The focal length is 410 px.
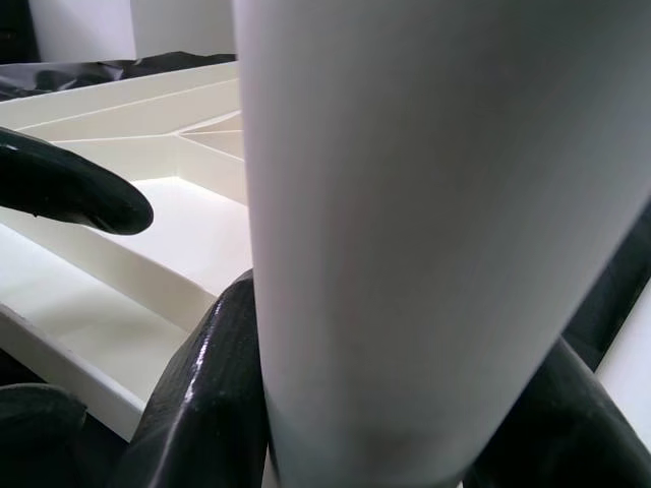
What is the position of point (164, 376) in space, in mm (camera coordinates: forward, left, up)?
(60, 24, -20)

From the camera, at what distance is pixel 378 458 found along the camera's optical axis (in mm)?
56

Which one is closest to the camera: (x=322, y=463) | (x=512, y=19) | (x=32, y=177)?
(x=512, y=19)

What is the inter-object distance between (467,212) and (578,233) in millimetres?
16

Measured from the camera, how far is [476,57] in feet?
0.135

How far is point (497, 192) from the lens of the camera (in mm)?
47

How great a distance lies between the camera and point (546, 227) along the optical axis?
0.050m

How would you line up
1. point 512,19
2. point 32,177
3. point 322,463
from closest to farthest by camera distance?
point 512,19 → point 322,463 → point 32,177

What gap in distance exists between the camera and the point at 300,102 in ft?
0.163

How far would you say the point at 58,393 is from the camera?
0.119 metres

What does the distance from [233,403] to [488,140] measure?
0.046 m

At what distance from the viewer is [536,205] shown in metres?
0.048

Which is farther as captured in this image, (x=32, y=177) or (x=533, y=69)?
(x=32, y=177)

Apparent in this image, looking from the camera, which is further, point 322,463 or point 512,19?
point 322,463

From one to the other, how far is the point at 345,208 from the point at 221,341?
2.8 centimetres

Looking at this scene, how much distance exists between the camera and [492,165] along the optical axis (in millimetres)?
46

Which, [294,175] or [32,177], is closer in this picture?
[294,175]

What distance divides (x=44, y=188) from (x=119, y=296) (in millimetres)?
66

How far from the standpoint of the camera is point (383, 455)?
56mm

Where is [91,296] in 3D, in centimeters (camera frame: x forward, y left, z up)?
(18.3, 10.5, -2.5)

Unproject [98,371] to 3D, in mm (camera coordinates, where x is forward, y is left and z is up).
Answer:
(130, 72, -42)

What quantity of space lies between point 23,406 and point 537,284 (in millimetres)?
131
